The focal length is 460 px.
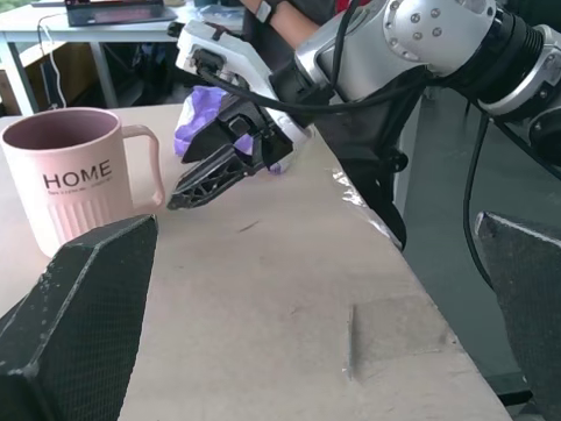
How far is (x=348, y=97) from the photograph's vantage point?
0.321 meters

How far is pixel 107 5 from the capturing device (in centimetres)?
113.3

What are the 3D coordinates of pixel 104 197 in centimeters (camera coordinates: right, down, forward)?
(-12.8, -1.0, 33.3)

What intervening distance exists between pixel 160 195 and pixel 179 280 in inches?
4.03

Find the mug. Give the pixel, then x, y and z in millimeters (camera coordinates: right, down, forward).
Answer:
[79,183], at (-139, -19, 317)

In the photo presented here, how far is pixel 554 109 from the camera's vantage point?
30.7 centimetres

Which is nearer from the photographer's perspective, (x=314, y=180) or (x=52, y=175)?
(x=52, y=175)

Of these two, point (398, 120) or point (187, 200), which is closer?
point (187, 200)

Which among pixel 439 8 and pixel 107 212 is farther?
pixel 107 212

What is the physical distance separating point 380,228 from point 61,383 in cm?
33.6

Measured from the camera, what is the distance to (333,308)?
0.305m

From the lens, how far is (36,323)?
62 mm

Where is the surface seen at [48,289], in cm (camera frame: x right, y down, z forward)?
(-3.4, 1.1, 6.7)

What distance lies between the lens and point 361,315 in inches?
11.80

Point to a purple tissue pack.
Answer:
[200,114]

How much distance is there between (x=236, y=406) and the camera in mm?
242

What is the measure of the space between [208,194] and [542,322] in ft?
0.944

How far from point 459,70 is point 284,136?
125 mm

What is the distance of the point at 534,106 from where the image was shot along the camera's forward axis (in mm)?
316
